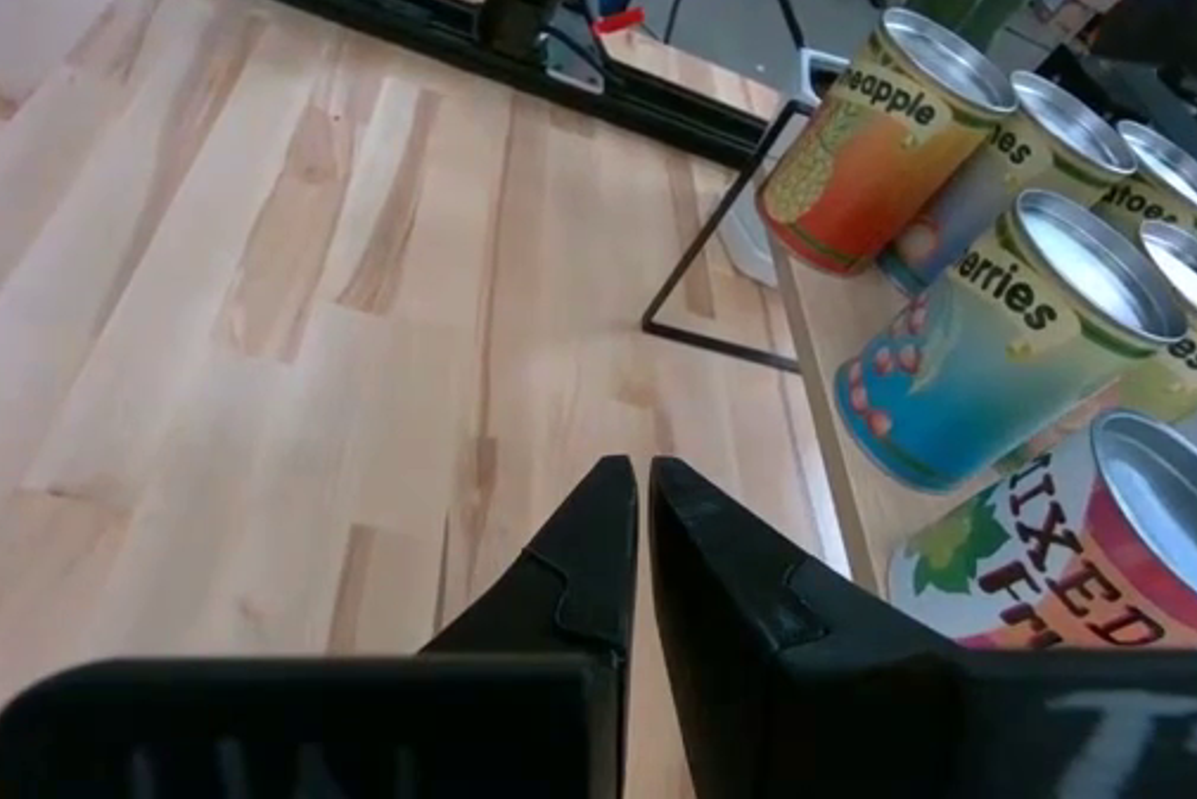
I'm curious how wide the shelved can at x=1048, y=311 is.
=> That'd be about 5.9 centimetres.
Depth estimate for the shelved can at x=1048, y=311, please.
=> The depth is 23.8 centimetres.
